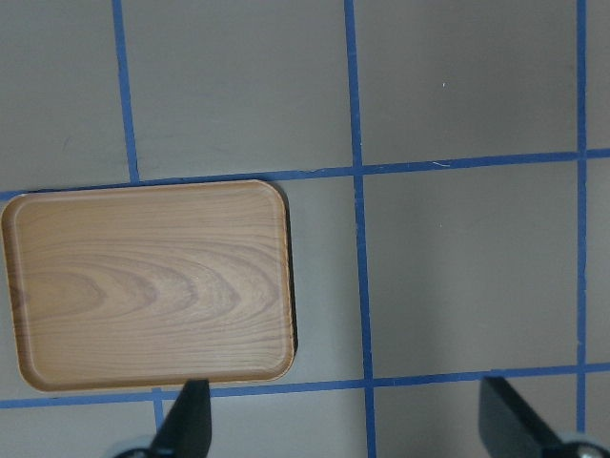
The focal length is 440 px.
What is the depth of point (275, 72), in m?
0.472
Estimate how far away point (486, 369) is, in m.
0.504
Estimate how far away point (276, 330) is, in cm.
49.8
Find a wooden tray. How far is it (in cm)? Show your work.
Pixel: (152, 282)
Opposite edges: (9, 294), (291, 278)
Size in pixels = sqrt((291 - 9)^2 + (294 - 278)^2) = 282 px
Real size ≈ 31.5 cm
Depth = focal length * real size / size in pixels = 440 * 31.5 / 282 = 49.1 cm
